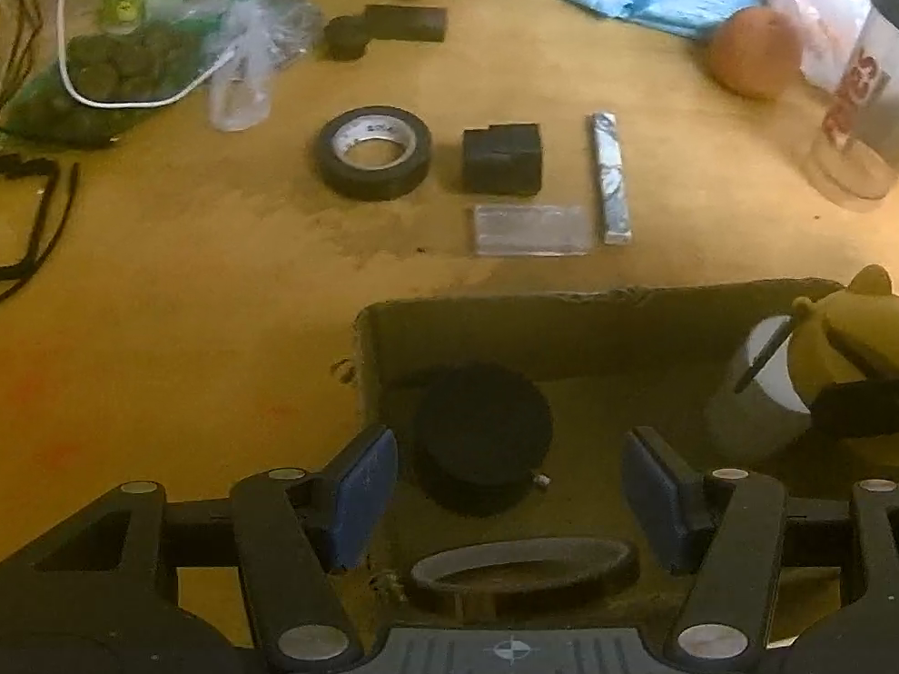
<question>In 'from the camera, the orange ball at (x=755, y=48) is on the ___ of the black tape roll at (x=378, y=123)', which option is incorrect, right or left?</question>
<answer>left</answer>
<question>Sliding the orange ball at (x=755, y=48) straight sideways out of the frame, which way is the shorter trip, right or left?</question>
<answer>right</answer>
